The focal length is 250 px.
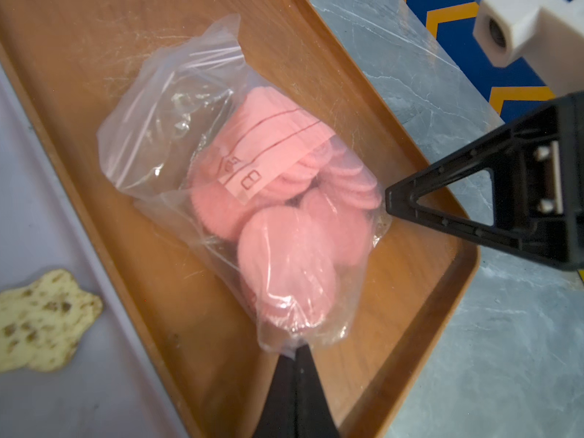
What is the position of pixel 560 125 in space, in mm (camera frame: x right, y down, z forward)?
(108, -35, 95)

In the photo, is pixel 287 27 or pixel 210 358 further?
pixel 287 27

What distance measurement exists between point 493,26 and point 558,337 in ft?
0.793

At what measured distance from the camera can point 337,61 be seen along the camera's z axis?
8.82 inches

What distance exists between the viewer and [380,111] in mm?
215

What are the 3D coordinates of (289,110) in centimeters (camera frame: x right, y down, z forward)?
(-0.1, -4.6, 10.9)

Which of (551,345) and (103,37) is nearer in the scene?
(103,37)

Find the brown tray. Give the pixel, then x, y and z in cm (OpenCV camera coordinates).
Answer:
(390, 303), at (6.0, 4.8, 15.0)

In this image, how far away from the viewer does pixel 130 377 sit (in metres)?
0.092

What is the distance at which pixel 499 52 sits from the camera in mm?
141

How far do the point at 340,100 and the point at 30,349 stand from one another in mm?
224

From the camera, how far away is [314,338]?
94mm

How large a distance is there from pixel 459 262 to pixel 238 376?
0.572 ft

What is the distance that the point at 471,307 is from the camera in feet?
0.597

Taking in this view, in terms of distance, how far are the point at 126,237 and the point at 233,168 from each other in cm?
5.7

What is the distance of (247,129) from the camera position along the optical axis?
0.099m

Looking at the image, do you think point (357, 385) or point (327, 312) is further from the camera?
point (357, 385)

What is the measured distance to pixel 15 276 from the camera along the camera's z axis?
0.295ft
